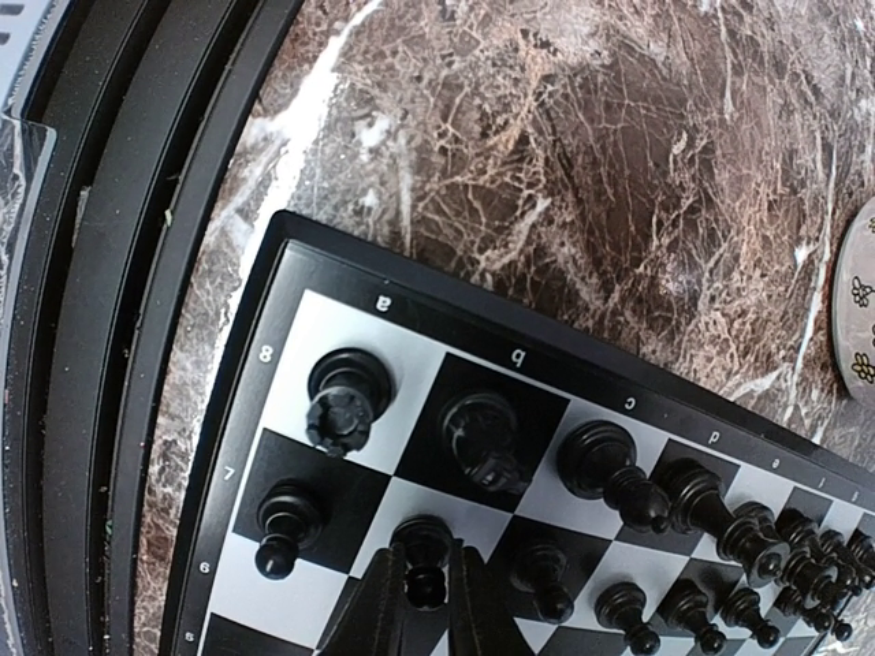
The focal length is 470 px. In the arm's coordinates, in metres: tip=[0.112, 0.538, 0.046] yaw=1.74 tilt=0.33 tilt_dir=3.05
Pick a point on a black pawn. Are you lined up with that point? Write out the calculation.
Black pawn: pixel (427, 543)
Where the gripper would land: (417, 505)
Error right in the image: about 0.000 m
Error up in the image: about 0.005 m, after correcting for the viewing angle (in raw pixels, the point is below the landing spot)
Image right, in the arm's axes = (cos(yaw), sin(yaw)) = (cos(1.74), sin(1.74)) = (-0.168, 0.986)
Image up, in the arm's axes = (-sin(yaw), cos(yaw)) = (-0.986, -0.168)
Move = error right * image right + error up * image up = 0.000 * (-0.168, 0.986) + 0.005 * (-0.986, -0.168) = (-0.005, -0.001) m
New position = tip + move = (0.112, 0.538) + (-0.005, -0.001) = (0.107, 0.537) m
Distance to move = sqrt((-0.005)^2 + (-0.001)^2) = 0.005 m
Lined up (within 0.02 m)? 0.005 < 0.02, so yes
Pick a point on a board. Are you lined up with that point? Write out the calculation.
Board: pixel (294, 260)
Where the gripper would land: (417, 505)
Error right in the image: about -0.026 m
Error up in the image: about 0.065 m
Image right, in the arm's axes = (cos(yaw), sin(yaw)) = (cos(1.74), sin(1.74)) = (-0.168, 0.986)
Image up, in the arm's axes = (-sin(yaw), cos(yaw)) = (-0.986, -0.168)
Move = error right * image right + error up * image up = -0.026 * (-0.168, 0.986) + 0.065 * (-0.986, -0.168) = (-0.060, -0.037) m
New position = tip + move = (0.112, 0.538) + (-0.060, -0.037) = (0.052, 0.501) m
Distance to move = sqrt((-0.060)^2 + (-0.037)^2) = 0.070 m
Lined up (within 0.02 m)? 0.070 >= 0.02, so no
